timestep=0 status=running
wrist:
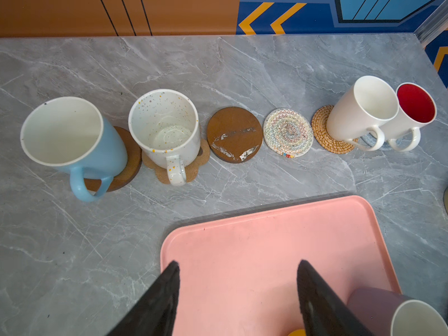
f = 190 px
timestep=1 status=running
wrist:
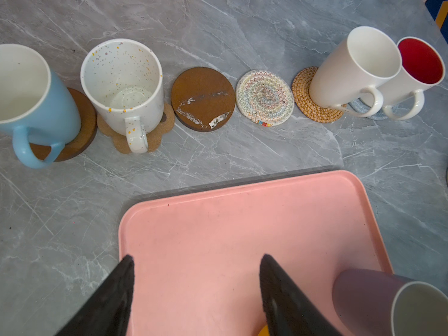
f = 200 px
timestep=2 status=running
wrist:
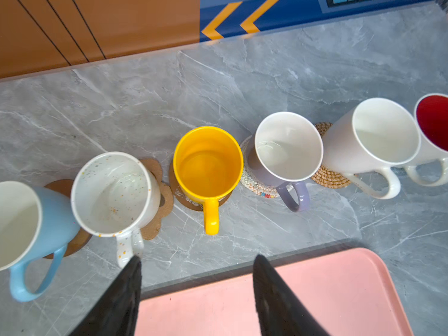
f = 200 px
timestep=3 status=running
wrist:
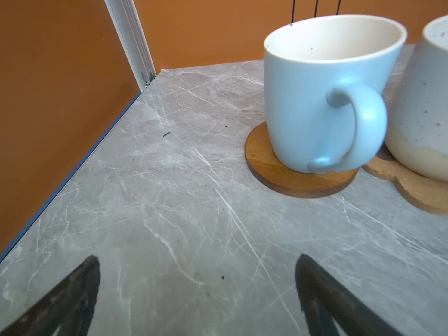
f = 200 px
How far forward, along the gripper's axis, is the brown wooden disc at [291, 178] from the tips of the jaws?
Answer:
About 9.9 cm
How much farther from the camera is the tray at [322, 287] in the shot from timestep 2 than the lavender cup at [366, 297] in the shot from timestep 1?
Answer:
5.1 cm
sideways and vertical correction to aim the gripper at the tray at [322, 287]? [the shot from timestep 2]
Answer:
18.1 cm to the right, 20.6 cm down
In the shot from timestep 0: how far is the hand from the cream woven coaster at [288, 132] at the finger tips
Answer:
About 32.9 cm
